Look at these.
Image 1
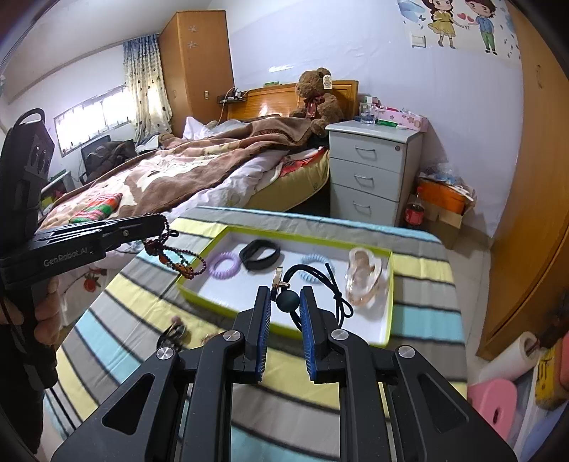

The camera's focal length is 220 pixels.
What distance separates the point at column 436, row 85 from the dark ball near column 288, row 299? Approx. 139.8 centimeters.
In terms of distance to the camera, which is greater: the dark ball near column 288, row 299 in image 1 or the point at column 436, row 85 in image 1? The point at column 436, row 85 in image 1.
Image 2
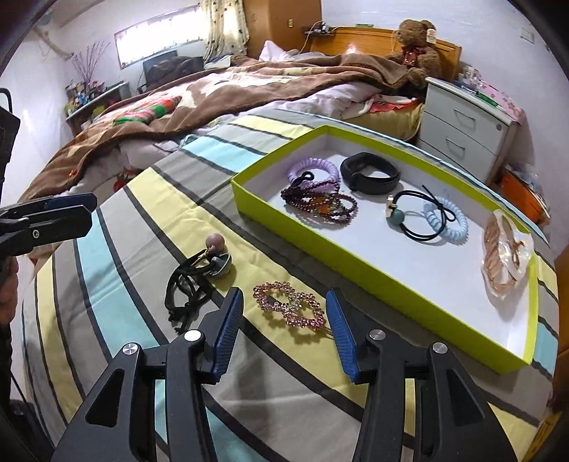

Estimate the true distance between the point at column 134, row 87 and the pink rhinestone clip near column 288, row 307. Approx. 276.8 centimeters.
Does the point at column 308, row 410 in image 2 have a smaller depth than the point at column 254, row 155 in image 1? Yep.
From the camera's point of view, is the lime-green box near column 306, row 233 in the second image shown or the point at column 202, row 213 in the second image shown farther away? The point at column 202, row 213 in the second image shown.
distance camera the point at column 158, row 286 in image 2 Approx. 14.9 centimeters.
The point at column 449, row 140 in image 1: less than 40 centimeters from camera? Nope.
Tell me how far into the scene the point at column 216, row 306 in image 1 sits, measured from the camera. Approx. 25.4 centimeters.
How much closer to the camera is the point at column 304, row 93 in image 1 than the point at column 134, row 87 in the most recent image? 51.1 centimeters.
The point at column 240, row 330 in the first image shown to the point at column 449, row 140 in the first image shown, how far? Approx. 138.9 centimeters.
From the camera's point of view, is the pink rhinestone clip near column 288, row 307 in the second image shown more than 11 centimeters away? Yep.
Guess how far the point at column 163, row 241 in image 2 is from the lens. Approx. 17.7 centimeters.
